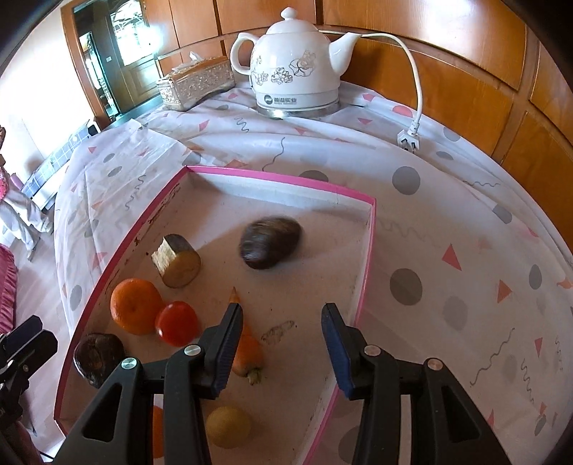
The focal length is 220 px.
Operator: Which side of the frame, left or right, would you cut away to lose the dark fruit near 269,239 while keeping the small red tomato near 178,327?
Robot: right
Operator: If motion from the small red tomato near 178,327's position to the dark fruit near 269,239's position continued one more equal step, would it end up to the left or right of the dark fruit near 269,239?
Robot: right
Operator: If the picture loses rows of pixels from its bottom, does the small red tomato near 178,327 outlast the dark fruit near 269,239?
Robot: no
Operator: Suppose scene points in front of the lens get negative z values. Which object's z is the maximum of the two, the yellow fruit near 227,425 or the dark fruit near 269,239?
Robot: the yellow fruit
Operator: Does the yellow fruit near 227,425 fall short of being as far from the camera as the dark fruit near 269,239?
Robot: yes
